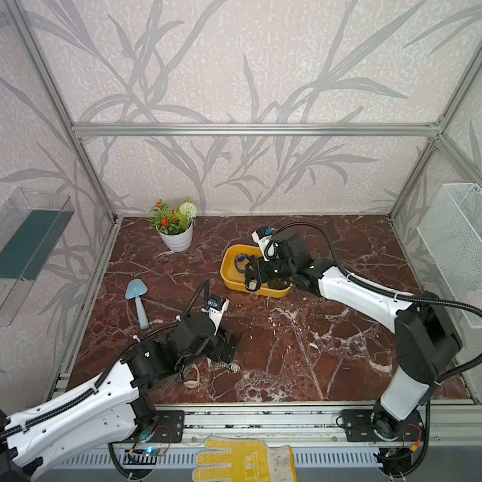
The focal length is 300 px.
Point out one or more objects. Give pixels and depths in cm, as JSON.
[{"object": "white ribbed flower pot", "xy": [180, 241], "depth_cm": 106.4}, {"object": "artificial green flower plant", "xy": [169, 221], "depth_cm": 100.5}]
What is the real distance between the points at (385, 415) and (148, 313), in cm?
70.4
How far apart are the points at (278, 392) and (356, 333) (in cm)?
30.9
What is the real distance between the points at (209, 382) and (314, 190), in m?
0.799
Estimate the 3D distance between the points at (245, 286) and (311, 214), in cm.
53.6
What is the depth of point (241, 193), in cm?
119.7
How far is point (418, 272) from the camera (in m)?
1.112
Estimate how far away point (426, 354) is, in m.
0.461
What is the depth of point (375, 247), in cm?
113.1
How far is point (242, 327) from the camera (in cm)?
92.3
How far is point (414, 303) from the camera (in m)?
0.499
